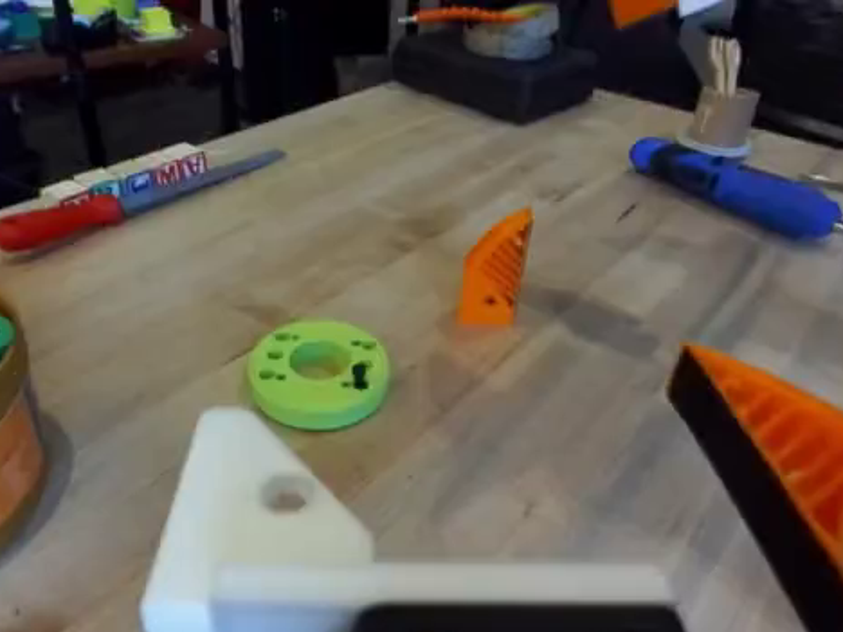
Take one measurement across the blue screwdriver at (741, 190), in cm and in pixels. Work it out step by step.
Real span ≈ 4.4 cm
Opposite edges: (734, 213), (749, 167)
Apparent span = √((749 − 734)² + (213 − 167)²) = 48 px
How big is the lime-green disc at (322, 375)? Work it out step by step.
Real span ≈ 8.6 cm
Opposite edges: (249, 375), (389, 375)
Apparent span = 389 − 249 = 140 px
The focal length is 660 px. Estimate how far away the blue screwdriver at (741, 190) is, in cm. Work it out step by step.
Distance from the camera = focal length × real span ÷ apparent span = 660 × 4.4 ÷ 48 = 60.5 cm
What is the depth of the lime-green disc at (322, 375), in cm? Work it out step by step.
Distance from the camera = focal length × real span ÷ apparent span = 660 × 8.6 ÷ 140 = 40.5 cm
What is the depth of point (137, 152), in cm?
287.9
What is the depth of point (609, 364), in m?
0.450
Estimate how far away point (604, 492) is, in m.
0.363
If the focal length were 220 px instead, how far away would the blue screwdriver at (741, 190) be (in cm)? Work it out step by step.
Distance from the camera = focal length × real span ÷ apparent span = 220 × 4.4 ÷ 48 = 20.2 cm
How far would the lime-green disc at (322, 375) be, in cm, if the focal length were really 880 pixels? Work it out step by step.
Distance from the camera = focal length × real span ÷ apparent span = 880 × 8.6 ÷ 140 = 54.1 cm
